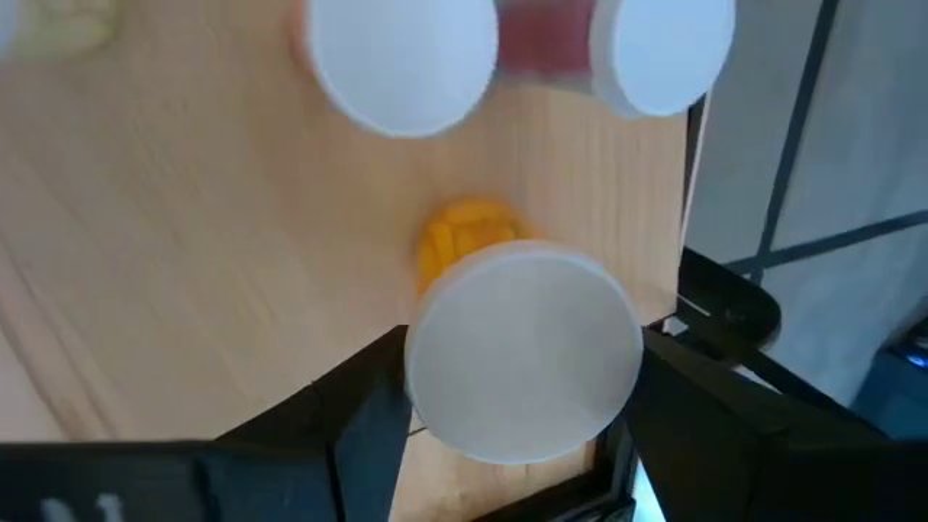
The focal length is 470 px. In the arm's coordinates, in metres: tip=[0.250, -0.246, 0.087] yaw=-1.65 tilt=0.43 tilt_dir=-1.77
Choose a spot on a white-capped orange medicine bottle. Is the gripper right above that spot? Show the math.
White-capped orange medicine bottle: at (524, 355)
Spot straight below the gripper: (513, 342)
Error right in the image ≈ -0.009 m (measured parallel to the ground, though from here the point appears right of the landing spot)
Error up in the image ≈ 0.010 m (measured parallel to the ground, though from here the point appears below the landing spot)
Image right, in the arm's axes = (cos(yaw), sin(yaw)) = (cos(-1.65), sin(-1.65)) = (-0.079, -0.997)
Image up, in the arm's axes = (-sin(yaw), cos(yaw)) = (0.997, -0.079)
Move = error right · image right + error up · image up = -0.009 · (-0.079, -0.997) + 0.010 · (0.997, -0.079) = (0.011, 0.008) m
New position = tip + move = (0.250, -0.246) + (0.011, 0.008) = (0.261, -0.238) m
Distance to move = √(0.011² + 0.008²) = 0.014 m
Lined up (within 0.02 m)? 0.014 < 0.02, so yes
